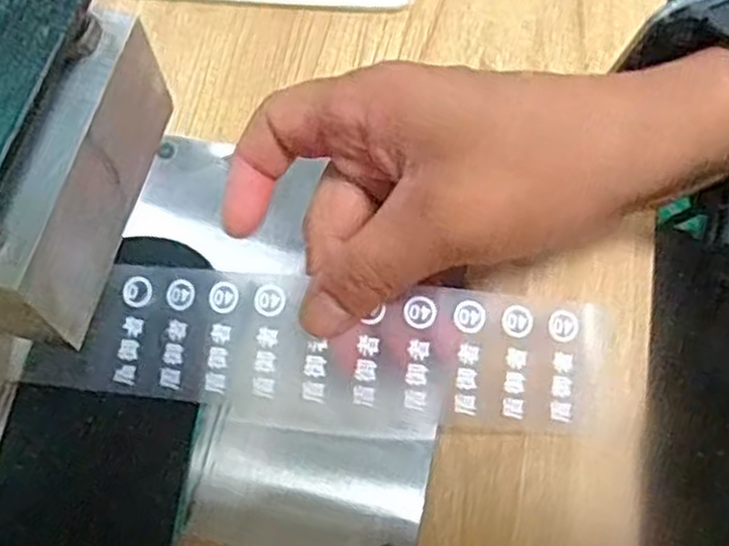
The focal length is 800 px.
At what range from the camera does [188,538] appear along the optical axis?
0.249 metres

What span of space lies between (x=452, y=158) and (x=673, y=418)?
0.279 meters

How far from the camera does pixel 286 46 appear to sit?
0.331 meters

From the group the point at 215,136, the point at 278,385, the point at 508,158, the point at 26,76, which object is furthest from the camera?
the point at 215,136

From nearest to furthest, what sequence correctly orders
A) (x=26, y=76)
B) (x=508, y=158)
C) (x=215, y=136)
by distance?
(x=26, y=76) < (x=508, y=158) < (x=215, y=136)

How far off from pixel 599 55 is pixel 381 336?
158mm

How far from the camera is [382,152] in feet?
0.756

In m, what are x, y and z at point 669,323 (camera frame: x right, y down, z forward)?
(0.171, 0.029, 0.449)

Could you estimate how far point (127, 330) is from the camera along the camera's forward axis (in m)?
0.267

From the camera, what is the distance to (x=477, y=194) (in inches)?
8.45

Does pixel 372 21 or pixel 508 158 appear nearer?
pixel 508 158

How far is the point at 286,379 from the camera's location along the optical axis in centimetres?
25.2

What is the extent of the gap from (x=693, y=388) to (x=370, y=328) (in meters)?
0.258

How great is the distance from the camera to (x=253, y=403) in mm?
252

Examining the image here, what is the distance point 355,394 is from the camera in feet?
0.820

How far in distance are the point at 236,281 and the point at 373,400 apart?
0.059 m

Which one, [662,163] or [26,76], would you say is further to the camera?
[662,163]

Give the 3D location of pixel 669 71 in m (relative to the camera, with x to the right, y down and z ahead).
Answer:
(0.088, -0.058, 0.230)

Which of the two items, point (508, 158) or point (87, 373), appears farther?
point (87, 373)

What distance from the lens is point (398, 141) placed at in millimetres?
224

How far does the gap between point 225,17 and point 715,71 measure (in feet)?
0.660

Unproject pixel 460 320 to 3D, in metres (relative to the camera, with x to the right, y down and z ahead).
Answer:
(0.031, 0.015, 0.255)

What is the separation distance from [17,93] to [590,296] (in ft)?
0.636
